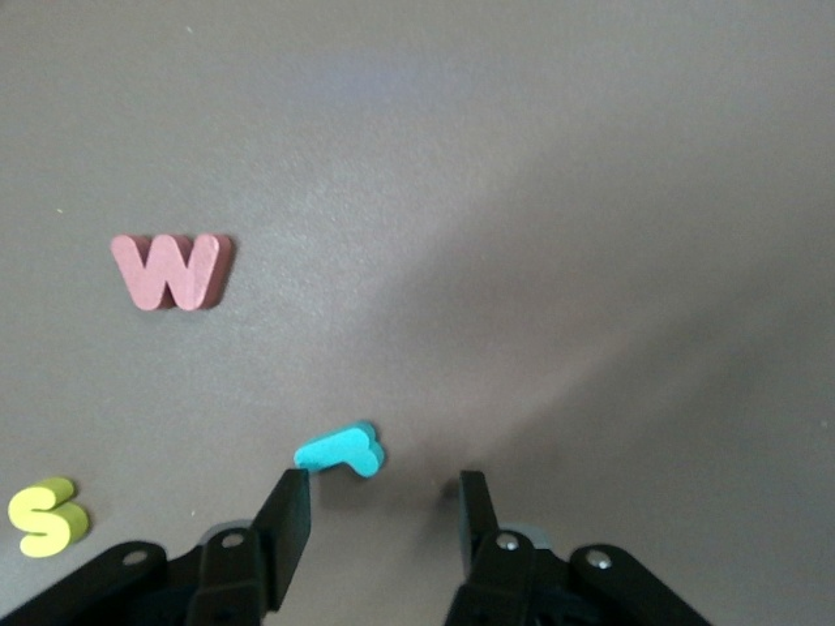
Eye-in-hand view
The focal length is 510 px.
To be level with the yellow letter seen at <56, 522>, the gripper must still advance 0.3 in.
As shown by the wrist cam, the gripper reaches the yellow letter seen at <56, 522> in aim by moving down.
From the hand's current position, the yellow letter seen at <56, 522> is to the left.
